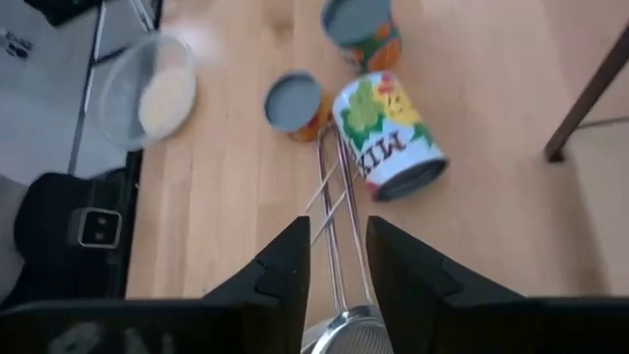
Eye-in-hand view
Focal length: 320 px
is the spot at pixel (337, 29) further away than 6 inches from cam Yes
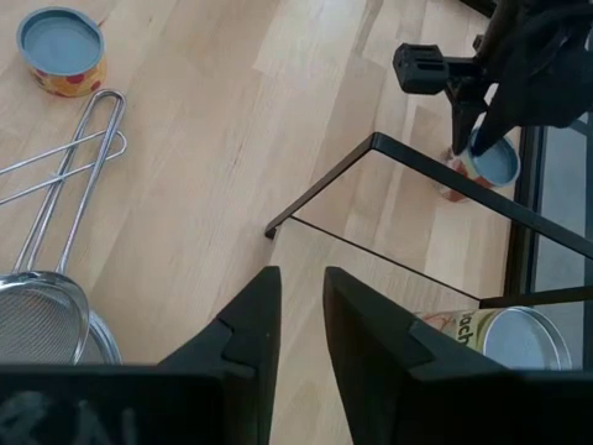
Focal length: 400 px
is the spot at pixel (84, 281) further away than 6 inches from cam Yes
